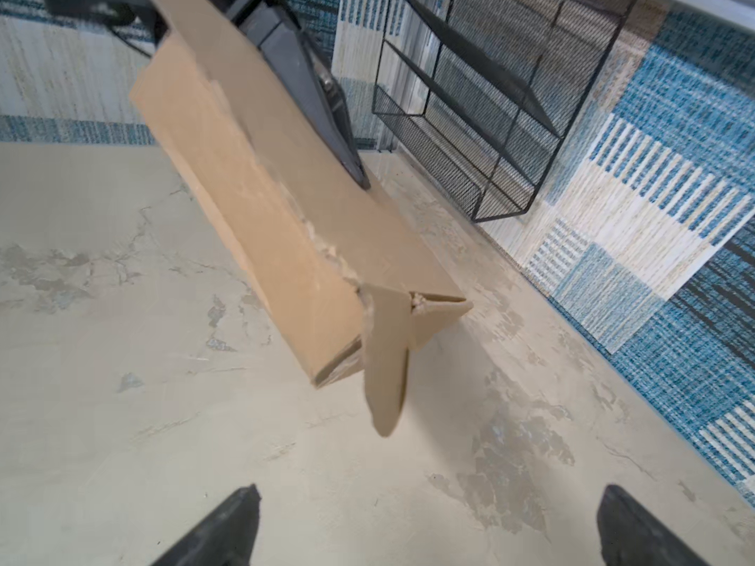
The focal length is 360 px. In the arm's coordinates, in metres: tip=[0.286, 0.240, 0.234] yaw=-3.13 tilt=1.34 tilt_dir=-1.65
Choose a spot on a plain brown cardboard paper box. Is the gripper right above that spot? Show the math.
Plain brown cardboard paper box: pixel (290, 244)
Spot straight below the gripper: below the picture
Gap right in the picture ≈ -0.056 m
Gap up in the picture ≈ 0.076 m
Picture right, in the arm's axes = (cos(yaw), sin(yaw)) = (cos(-3.13), sin(-3.13)) = (-1.000, -0.012)
Picture up, in the arm's axes = (-sin(yaw), cos(yaw)) = (0.012, -1.000)
Move = gap right × picture right + gap up × picture up = -0.056 × (-1.000, -0.012) + 0.076 × (0.012, -1.000) = (0.057, -0.075) m
Target = tip + move = (0.286, 0.240) + (0.057, -0.075) = (0.343, 0.165) m
Distance to move = √(0.057² + (-0.075)²) = 0.094 m
Lined up (within 0.02 m)? 0.094 ≥ 0.02, so no
